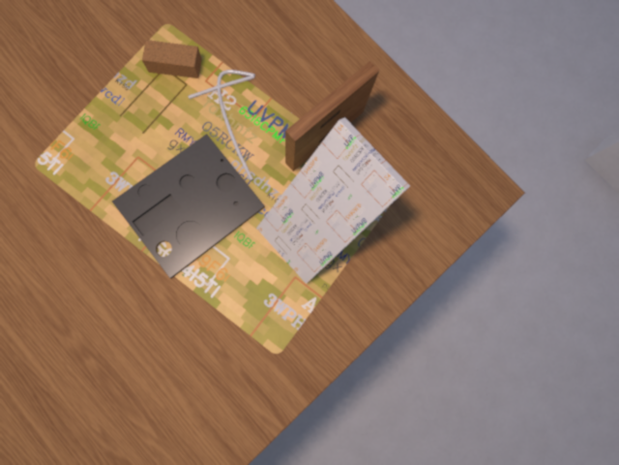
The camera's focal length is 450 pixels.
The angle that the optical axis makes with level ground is 79°.
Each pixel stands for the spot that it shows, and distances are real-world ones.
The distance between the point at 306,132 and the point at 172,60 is 292 mm.
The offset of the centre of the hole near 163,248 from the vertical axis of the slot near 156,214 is 58 mm.
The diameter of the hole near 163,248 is 26 mm.
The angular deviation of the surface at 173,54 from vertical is 90°.
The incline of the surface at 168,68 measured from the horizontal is 89°.
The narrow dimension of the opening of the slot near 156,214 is 31 mm.
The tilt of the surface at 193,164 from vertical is 90°.
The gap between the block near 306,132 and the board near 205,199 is 75 mm.
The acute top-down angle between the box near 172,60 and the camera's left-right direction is 6°.
